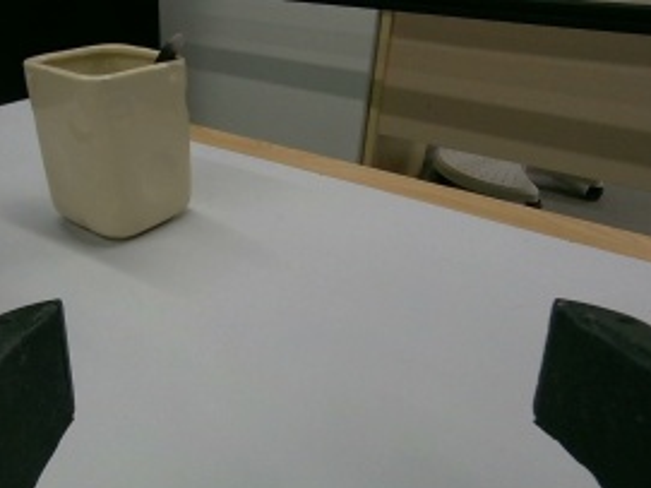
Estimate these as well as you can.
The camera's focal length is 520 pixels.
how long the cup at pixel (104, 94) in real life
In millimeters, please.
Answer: 134 mm
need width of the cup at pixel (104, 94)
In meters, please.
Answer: 0.096 m
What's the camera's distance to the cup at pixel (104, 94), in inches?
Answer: 11.5 in
